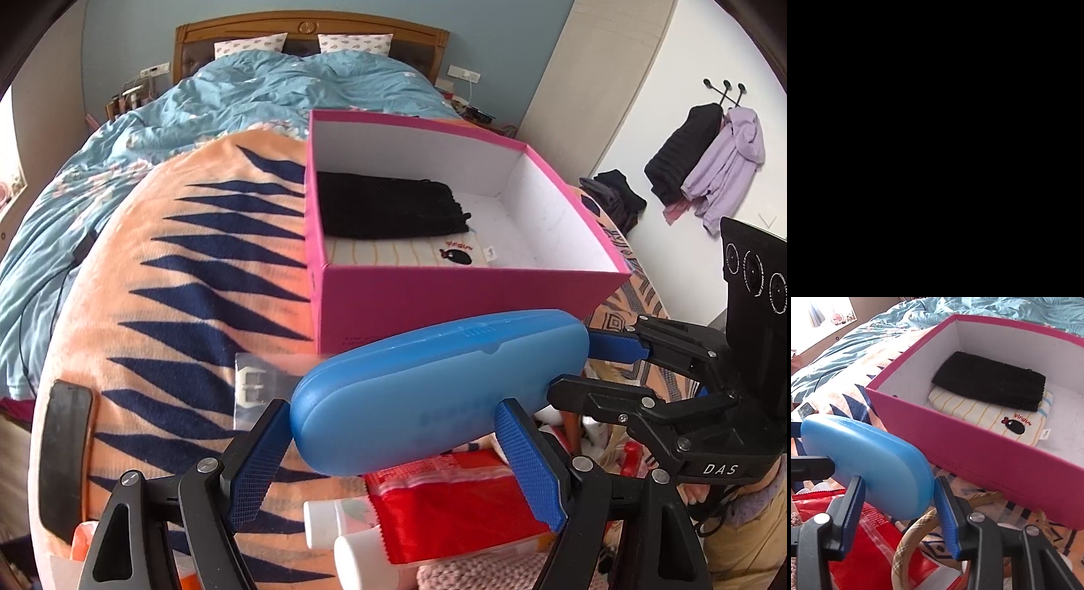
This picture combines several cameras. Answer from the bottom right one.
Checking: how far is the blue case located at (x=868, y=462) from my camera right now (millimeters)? Around 113 mm.
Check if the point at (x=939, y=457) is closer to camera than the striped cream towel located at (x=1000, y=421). yes
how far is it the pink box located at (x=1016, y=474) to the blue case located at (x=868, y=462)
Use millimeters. The distance is about 121 mm.
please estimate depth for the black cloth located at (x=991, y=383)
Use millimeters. Approximately 283 mm.
